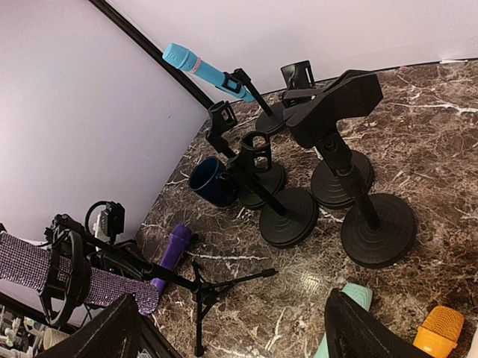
Input: Can you tell me if the tripod stand at (206, 292) is right or left of the round-base stand at (374, 249) in this shot? Return JSON.
Output: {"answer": "left"}
Input: To get to the tripod stand at (206, 292) in this view, which way must the black stand at (379, 227) slide, left or right? Return JSON.
Output: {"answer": "left"}
Input: Would the gripper's fingertips need to travel more than 0.3 m in a straight line to reach the blue cup at (210, 182)? Return JSON.
Output: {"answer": true}
Input: Is the blue cup at (210, 182) farther from the camera or closer to it than the round-base stand at (374, 249)? Return JSON.
Output: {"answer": "farther"}
Input: Is the blue cup at (210, 182) positioned nearer to the camera than the black stand at (379, 227), or farther away from it? Answer with closer or farther. Return JSON.
Output: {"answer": "farther"}
